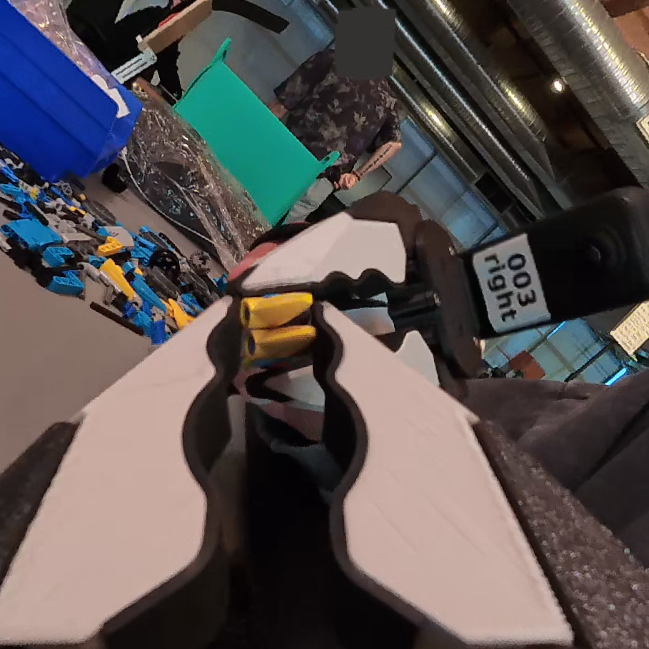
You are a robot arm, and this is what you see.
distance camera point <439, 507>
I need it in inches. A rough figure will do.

3 in

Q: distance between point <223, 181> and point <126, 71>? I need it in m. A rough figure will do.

1.03 m

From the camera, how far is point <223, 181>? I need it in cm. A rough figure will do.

92 cm

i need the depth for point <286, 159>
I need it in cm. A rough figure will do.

153 cm

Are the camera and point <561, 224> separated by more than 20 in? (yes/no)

no

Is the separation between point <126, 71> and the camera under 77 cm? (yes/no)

no

